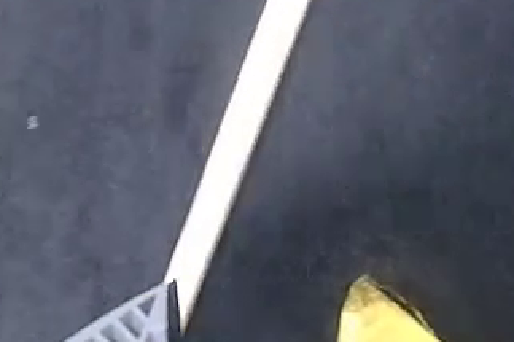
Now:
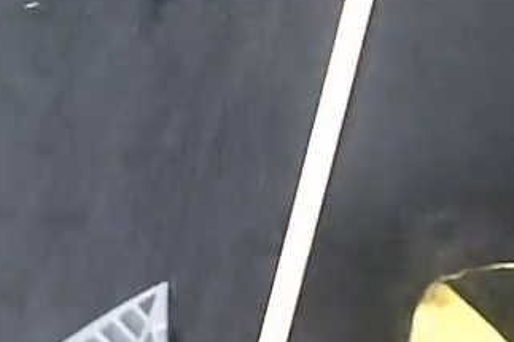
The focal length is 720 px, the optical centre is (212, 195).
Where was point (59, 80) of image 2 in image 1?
[83, 215]
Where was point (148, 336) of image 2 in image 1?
on the gripper
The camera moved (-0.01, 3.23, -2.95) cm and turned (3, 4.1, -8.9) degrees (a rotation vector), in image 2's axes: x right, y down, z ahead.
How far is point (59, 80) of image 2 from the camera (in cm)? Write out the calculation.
Match in image 1: (83, 215)
Lens distortion: small
With the camera's turn undone = (83, 215) rotated by (-3, -4.1, 8.9) degrees = (24, 229)
Disparity in y = 229 - 80 = 149 px
Pixels from centre = 229 - 195 = 34 px
Depth = (focal length * move down - pixels from centre * move ahead) / disparity = (720 * 3.23 - 34 * (-2.95)) / 149 = (2325.6 - (-100.3)) / 149 = 2425.9 / 149 = 16.3 cm
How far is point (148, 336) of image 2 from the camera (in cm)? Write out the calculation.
Match in image 1: it moves with the camera, so can't triangulate
Depth: about 11.8 cm
